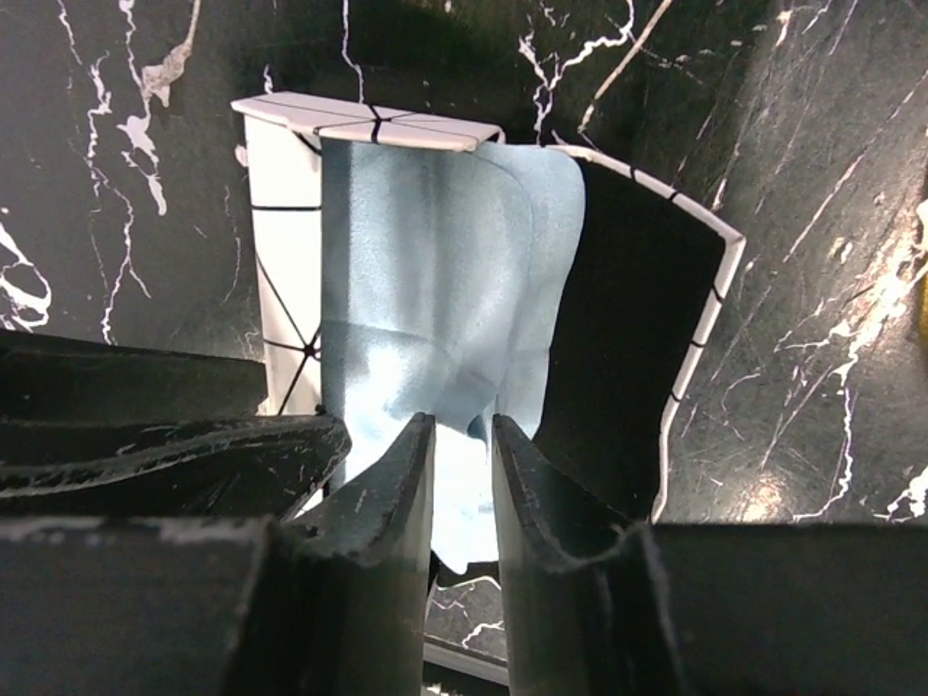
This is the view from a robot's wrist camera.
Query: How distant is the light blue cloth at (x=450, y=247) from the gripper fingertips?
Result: Something like 4.9 centimeters.
